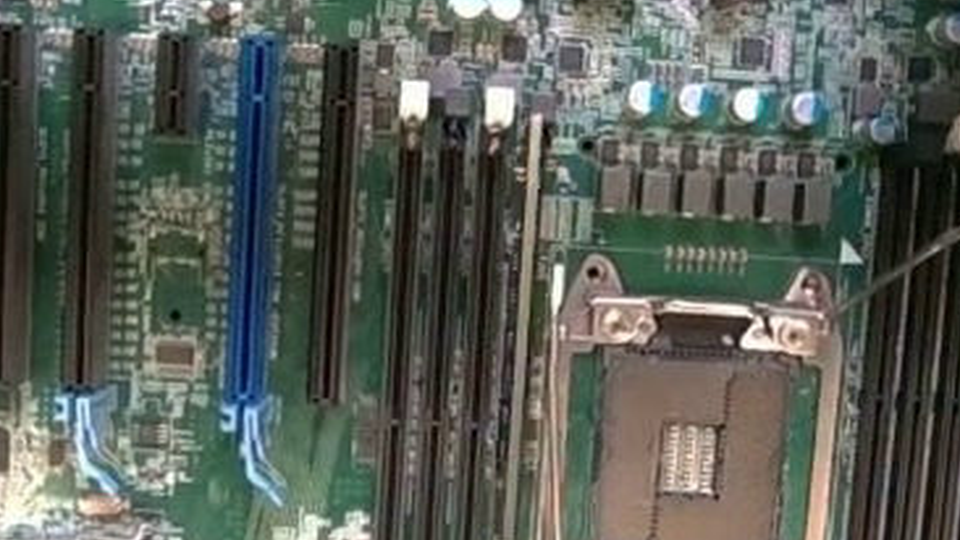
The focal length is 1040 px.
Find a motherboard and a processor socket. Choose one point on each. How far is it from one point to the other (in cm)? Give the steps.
Motherboard: at (171, 273), depth ~ 26.3 cm
Processor socket: at (696, 452), depth ~ 26.9 cm
Difference in the image plane ~ 14.3 cm
Depth difference = 26.9 - 26.3 = 0.6 cm
Distance = sqrt(difference in the image plane**2 + depth difference**2) = sqrt(14.3**2 + 0.6**2) = 14.3 cm
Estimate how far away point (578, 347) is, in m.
0.264
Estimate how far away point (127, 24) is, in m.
0.257
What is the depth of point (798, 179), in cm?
26.1
